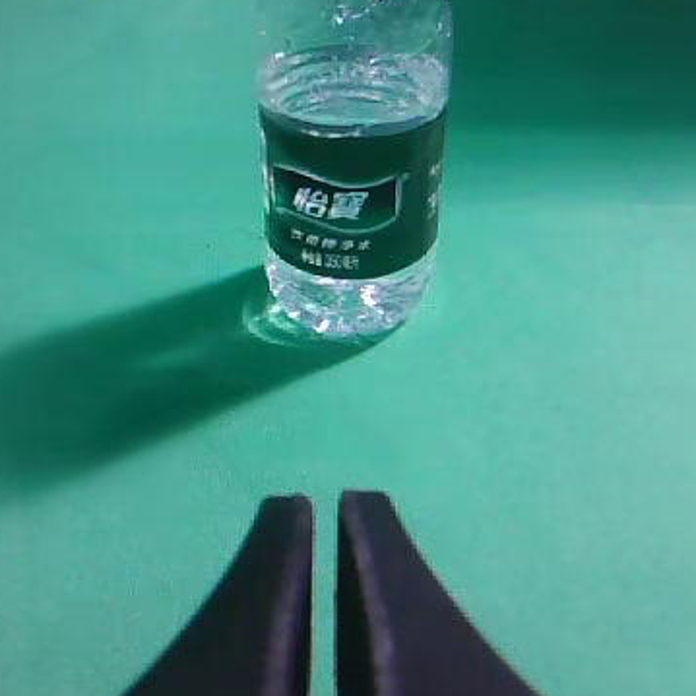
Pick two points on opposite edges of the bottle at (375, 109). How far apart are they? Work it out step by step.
True size: about 5.5 cm
Opposite edges: (260, 109), (444, 109)
Apparent size = 444 - 260 = 184 px
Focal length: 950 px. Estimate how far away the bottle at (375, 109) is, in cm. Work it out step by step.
Distance from the camera = focal length * true size / apparent size = 950 * 5.5 / 184 = 28.4 cm
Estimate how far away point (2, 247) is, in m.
0.383
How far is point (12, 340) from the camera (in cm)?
33.8
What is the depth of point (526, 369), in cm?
31.9
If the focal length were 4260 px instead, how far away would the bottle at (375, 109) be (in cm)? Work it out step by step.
Distance from the camera = focal length * true size / apparent size = 4260 * 5.5 / 184 = 127.3 cm
